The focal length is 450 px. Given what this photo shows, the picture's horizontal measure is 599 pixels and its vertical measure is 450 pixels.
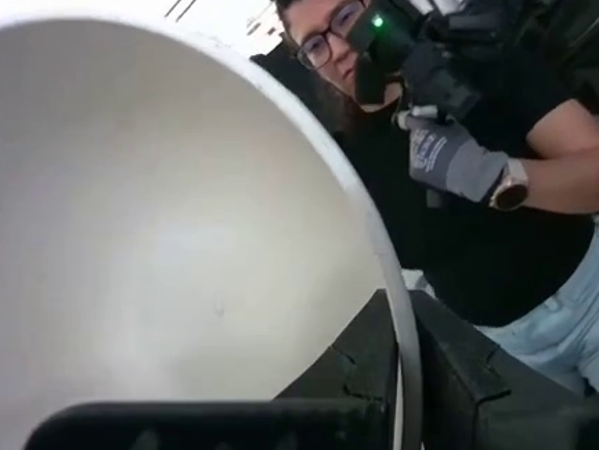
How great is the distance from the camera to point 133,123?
13.2 centimetres

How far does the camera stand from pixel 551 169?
51.9 cm

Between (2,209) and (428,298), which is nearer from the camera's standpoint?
(428,298)

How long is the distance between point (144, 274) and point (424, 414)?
108 millimetres

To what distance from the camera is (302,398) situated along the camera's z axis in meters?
0.058

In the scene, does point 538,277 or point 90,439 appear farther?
point 538,277

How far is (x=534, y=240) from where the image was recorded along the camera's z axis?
2.214 feet

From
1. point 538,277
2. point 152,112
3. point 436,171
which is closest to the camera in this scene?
point 152,112

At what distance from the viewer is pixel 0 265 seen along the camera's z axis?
5.90 inches

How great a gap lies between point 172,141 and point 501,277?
27.07 inches

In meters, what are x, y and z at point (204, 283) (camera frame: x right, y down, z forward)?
(-0.030, 0.019, 0.151)

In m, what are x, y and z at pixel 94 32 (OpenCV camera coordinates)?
(-0.044, -0.042, 0.104)

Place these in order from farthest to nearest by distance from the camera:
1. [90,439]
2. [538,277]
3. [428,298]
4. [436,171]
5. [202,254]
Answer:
[538,277] → [436,171] → [202,254] → [428,298] → [90,439]

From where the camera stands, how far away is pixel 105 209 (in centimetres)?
15.2

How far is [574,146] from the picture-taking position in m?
0.550

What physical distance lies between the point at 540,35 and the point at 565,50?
0.172ft

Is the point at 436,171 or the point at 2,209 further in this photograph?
the point at 436,171

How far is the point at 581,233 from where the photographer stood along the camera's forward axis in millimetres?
674

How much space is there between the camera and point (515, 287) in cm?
69.6

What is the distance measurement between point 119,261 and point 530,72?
2.036 ft

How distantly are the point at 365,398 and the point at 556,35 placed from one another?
0.897 meters

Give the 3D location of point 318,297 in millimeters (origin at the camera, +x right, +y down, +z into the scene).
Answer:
(6, 20, 127)

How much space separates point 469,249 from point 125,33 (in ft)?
2.298
